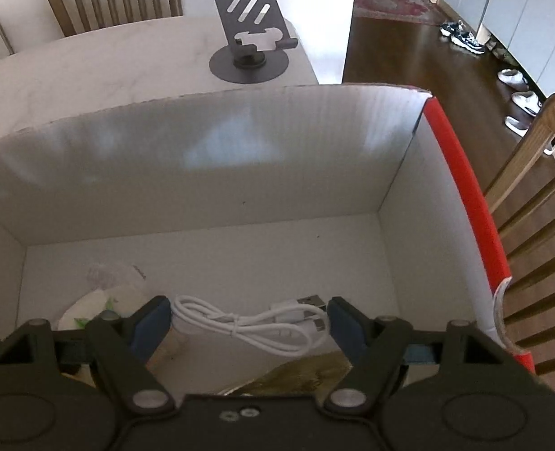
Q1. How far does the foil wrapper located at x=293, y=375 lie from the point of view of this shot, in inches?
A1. 5.6

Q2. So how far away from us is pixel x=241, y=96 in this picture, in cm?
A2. 13.7

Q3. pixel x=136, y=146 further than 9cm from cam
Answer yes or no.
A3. yes

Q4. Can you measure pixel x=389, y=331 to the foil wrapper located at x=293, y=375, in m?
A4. 0.070

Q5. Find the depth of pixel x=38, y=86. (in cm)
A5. 31.6

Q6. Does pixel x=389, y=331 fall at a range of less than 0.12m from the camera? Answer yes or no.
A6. yes

